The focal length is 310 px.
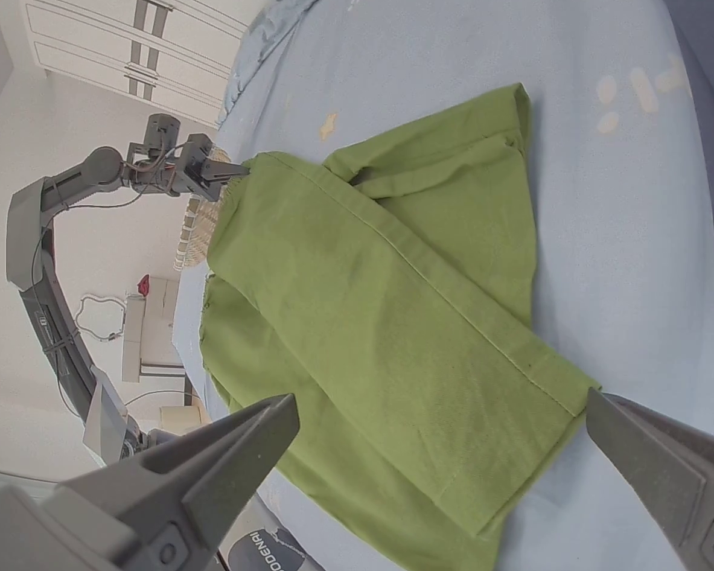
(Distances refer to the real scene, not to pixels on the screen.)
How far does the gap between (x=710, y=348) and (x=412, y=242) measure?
142mm

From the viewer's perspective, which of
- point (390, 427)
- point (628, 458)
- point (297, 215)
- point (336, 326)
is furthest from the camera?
point (297, 215)

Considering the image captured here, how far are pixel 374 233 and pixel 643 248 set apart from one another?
0.459 feet

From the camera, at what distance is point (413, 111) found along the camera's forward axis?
20.4 centimetres

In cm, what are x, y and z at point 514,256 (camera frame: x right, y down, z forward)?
(6.7, -1.2, 12.3)

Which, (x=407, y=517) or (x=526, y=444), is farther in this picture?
(x=407, y=517)

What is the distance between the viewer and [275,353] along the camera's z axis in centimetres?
29.5

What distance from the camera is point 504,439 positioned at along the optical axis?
3.99 inches

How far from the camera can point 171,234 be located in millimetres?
3038

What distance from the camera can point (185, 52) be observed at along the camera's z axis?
4.734 feet

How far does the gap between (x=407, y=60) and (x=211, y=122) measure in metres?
2.569

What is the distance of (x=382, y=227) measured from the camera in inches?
7.20

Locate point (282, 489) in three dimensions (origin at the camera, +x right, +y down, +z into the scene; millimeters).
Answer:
(-82, 204, 296)

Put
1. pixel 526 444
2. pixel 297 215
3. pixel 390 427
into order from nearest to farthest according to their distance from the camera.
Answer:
pixel 526 444, pixel 390 427, pixel 297 215

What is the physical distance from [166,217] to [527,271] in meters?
3.529

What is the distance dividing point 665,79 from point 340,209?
202mm

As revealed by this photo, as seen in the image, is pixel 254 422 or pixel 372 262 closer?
pixel 254 422

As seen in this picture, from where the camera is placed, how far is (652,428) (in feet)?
0.162

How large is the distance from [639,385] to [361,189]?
0.199 m

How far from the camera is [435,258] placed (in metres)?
0.153

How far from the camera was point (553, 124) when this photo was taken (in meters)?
0.115

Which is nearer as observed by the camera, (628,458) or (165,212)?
(628,458)

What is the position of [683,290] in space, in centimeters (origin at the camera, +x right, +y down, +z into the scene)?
(10.8, 0.6, 7.0)
